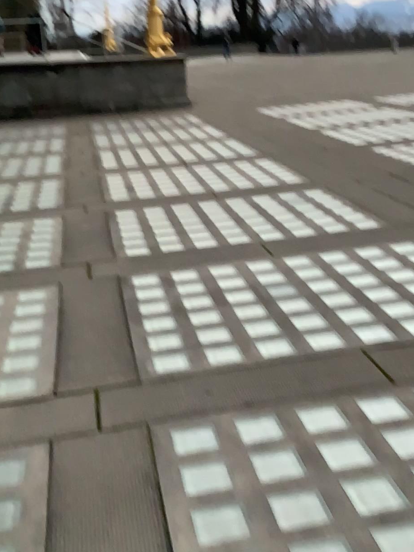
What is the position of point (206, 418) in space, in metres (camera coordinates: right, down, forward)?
(0.00, 0.60, 3.06)

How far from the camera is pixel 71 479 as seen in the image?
2719 millimetres

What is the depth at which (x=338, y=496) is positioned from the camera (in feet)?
7.78

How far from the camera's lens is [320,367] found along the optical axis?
340cm

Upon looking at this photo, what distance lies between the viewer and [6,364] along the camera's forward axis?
12.6ft

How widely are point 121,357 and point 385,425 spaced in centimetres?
145

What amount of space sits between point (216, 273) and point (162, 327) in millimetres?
619

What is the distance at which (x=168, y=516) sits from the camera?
2383 millimetres

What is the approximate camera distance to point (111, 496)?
2.58m

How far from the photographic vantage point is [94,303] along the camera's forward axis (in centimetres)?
436

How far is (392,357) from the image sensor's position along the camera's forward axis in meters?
3.48

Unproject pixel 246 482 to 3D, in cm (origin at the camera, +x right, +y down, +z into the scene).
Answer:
(14, 72, 255)

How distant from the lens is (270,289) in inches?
170

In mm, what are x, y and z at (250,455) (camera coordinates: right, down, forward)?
(165, 685, 2767)
